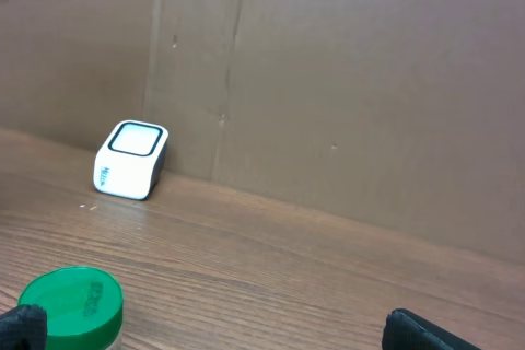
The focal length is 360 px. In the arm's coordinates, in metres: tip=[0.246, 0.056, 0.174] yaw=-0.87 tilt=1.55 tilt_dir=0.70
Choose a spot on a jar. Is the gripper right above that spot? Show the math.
Jar: at (71, 322)
Going straight down, the gripper lands: below the picture
Error right in the picture ≈ -0.073 m
Error up in the picture ≈ 0.090 m
Picture right, in the arm's axes = (cos(yaw), sin(yaw)) = (cos(-0.87), sin(-0.87)) = (0.645, -0.764)
Picture up, in the arm's axes = (-sin(yaw), cos(yaw)) = (0.764, 0.645)
Move = error right · picture right + error up · picture up = -0.073 · (0.645, -0.764) + 0.090 · (0.764, 0.645) = (0.022, 0.114) m
New position = tip + move = (0.246, 0.056) + (0.022, 0.114) = (0.268, 0.170) m
Length of the move = √(0.022² + 0.114²) = 0.116 m
Lined up (within 0.02 m)? 0.116 ≥ 0.02, so no
